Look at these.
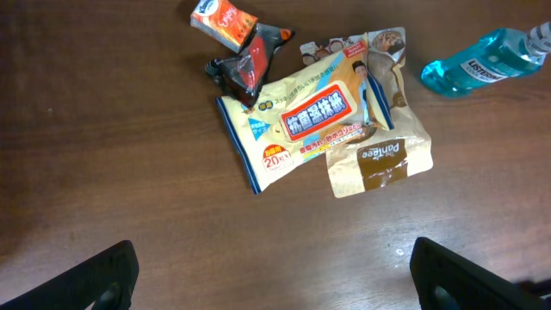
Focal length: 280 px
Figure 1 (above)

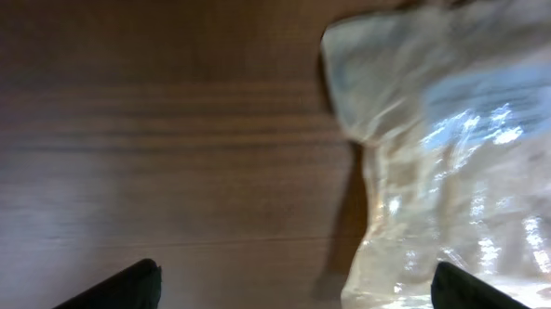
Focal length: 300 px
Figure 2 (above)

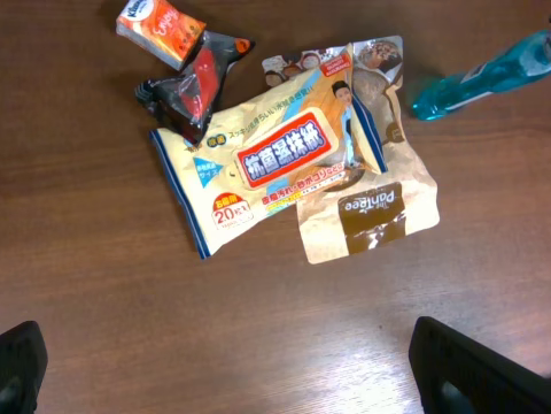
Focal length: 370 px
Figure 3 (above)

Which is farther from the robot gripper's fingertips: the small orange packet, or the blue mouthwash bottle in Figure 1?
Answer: The blue mouthwash bottle
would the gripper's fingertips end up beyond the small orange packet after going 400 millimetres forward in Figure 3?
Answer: Yes
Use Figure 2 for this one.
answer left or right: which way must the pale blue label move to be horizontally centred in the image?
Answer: Left
